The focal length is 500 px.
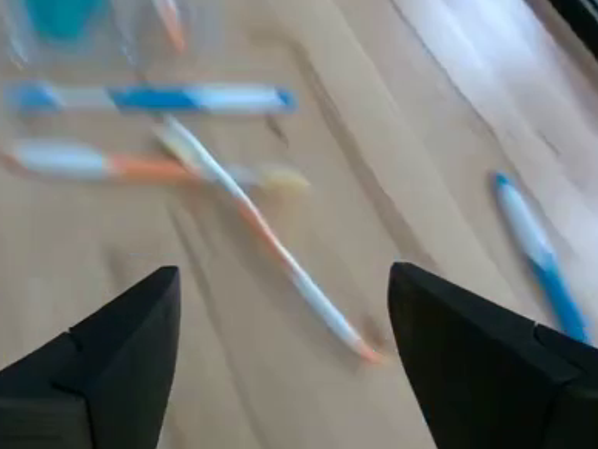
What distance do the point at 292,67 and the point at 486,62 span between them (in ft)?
0.503

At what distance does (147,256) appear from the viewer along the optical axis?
10.97 inches

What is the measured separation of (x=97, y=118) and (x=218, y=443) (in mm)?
204

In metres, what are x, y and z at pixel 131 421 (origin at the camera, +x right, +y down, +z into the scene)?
(-0.025, 0.029, 0.073)

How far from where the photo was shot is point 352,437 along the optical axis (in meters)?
0.267

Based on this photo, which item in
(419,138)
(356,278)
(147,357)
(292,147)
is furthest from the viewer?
(419,138)

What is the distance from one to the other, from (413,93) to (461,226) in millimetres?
103

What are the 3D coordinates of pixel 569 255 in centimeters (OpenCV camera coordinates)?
(17.2, 1.9, 34.0)

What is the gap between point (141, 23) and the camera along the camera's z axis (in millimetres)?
340

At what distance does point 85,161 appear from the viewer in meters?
0.289

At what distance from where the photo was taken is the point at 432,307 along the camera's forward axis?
0.096 meters

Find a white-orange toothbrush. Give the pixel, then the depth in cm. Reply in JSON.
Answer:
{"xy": [268, 236], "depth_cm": 29.9}

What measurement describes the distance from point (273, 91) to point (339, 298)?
0.471ft

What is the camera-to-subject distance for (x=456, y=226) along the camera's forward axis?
0.331 m

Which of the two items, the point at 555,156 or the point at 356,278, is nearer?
the point at 356,278

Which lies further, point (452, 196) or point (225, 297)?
point (452, 196)

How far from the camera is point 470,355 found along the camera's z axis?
3.33 inches

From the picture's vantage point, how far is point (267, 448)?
0.256m
